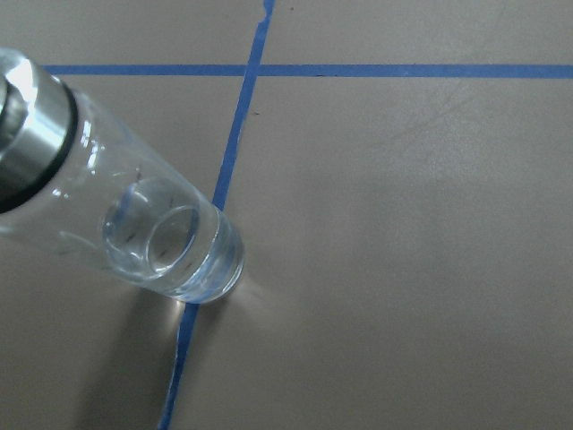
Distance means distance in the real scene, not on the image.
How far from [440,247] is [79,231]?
189mm

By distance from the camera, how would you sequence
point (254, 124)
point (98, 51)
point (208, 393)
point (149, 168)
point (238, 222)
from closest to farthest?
point (149, 168) < point (208, 393) < point (238, 222) < point (254, 124) < point (98, 51)

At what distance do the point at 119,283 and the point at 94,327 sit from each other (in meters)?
0.032

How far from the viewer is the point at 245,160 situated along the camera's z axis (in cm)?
29.1

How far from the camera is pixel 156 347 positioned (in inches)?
10.27

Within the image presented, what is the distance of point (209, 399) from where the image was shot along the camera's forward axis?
24.3 centimetres

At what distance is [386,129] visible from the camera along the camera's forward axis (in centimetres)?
27.4

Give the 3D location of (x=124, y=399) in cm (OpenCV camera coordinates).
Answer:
(-10.1, 11.4, 25.4)

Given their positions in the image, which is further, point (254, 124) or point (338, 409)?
point (254, 124)

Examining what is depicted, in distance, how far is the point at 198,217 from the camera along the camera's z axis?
20.7 cm

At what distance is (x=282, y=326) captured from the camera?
9.76 inches

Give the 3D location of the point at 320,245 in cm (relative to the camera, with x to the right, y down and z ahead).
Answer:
(2.0, 2.0, 25.9)

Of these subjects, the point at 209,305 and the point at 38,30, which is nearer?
the point at 209,305

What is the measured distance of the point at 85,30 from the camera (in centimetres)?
37.4

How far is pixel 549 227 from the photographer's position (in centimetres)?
23.3

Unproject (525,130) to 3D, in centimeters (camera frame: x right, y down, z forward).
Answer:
(14.6, -5.1, 25.3)

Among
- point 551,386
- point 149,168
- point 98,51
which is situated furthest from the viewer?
point 98,51

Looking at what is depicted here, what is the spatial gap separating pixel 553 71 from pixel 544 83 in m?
0.011

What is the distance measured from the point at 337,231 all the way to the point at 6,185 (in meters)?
0.180

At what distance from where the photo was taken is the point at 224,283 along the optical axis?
0.818 feet

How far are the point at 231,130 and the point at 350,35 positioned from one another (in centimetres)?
11.3

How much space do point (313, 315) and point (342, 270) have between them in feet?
0.106

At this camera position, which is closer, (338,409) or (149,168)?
(149,168)
